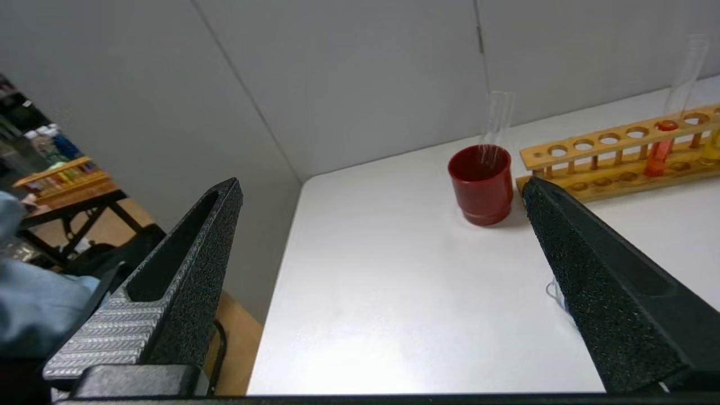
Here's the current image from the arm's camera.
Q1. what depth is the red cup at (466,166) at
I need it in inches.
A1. Approx. 20.6in

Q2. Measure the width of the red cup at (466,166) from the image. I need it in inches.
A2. Approx. 2.9in

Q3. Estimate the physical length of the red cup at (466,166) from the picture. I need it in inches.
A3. Approx. 4.4in

